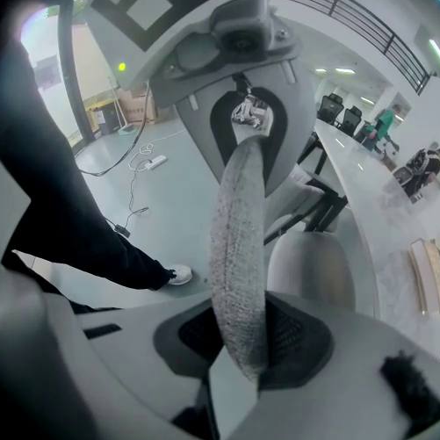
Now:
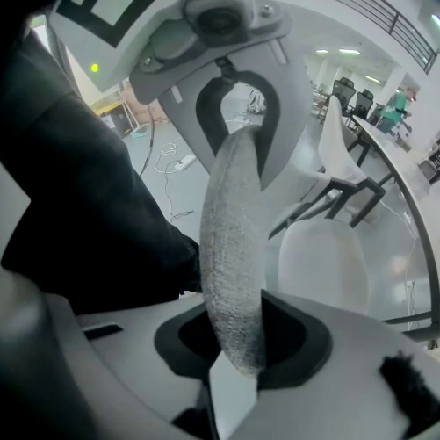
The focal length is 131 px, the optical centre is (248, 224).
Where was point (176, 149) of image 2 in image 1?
[152, 149]
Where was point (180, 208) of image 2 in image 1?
[140, 205]
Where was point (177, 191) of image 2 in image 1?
[141, 189]
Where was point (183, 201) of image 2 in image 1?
[143, 198]
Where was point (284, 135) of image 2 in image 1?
moved
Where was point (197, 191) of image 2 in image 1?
[158, 190]
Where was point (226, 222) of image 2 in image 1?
moved
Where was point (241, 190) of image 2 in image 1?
moved
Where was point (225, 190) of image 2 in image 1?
moved
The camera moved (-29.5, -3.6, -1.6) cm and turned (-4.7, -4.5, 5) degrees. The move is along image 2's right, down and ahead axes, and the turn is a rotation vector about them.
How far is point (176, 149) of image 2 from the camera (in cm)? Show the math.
Match in image 1: (152, 149)
Lens distortion: too large to triangulate
Estimated depth ≈ 123.3 cm
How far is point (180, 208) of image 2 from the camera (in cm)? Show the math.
Match in image 1: (140, 205)
Lens distortion: too large to triangulate
Estimated depth ≈ 94.8 cm
